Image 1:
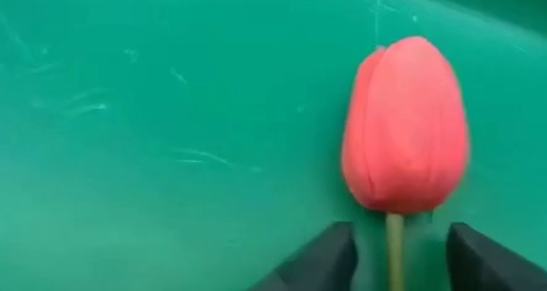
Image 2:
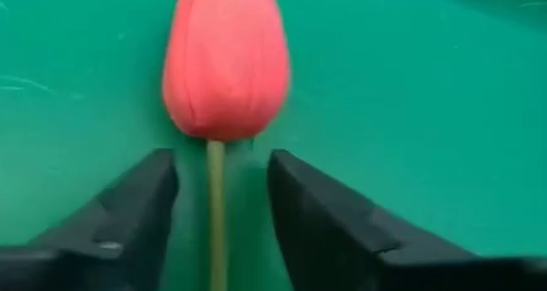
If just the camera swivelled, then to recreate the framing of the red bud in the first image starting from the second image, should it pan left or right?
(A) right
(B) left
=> B
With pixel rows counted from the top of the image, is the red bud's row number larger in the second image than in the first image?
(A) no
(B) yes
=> A
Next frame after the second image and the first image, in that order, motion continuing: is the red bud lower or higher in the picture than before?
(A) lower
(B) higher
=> A
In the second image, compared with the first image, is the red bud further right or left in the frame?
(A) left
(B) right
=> A
